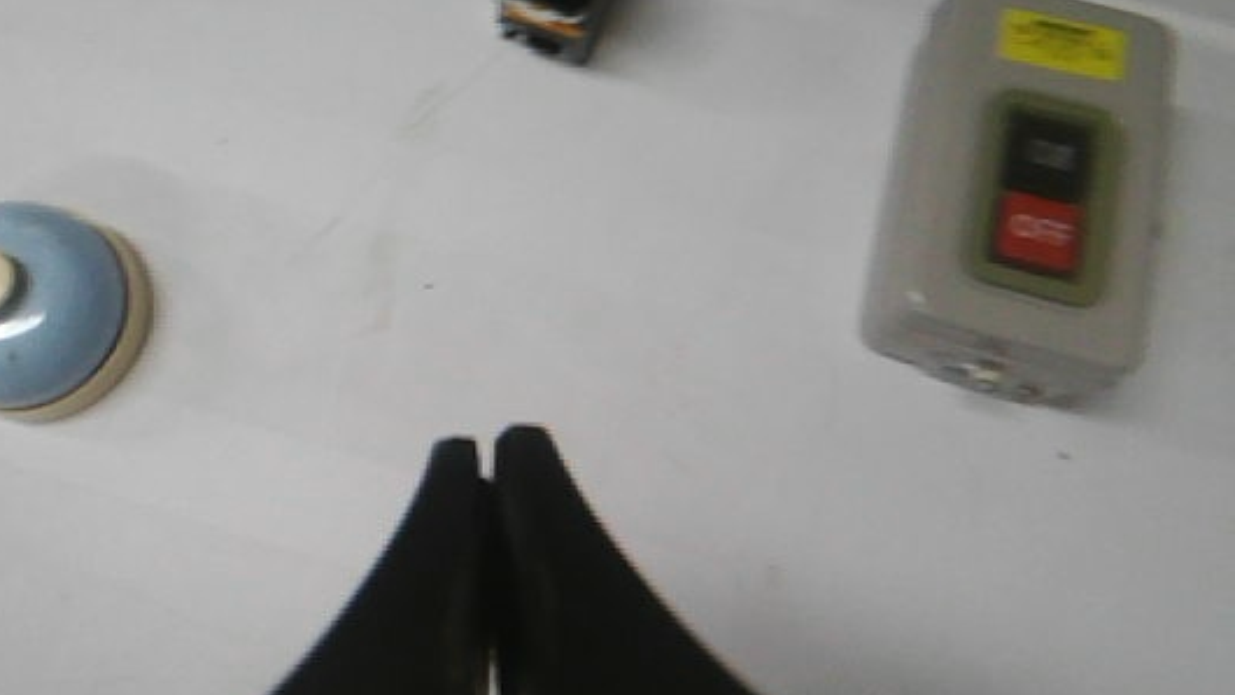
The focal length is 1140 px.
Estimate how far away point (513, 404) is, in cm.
33.3
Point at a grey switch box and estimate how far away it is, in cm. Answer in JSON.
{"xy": [1010, 283], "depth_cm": 28.8}
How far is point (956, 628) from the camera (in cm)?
31.1
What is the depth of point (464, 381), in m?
0.335
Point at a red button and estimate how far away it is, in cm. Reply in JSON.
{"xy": [1035, 229], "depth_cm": 29.1}
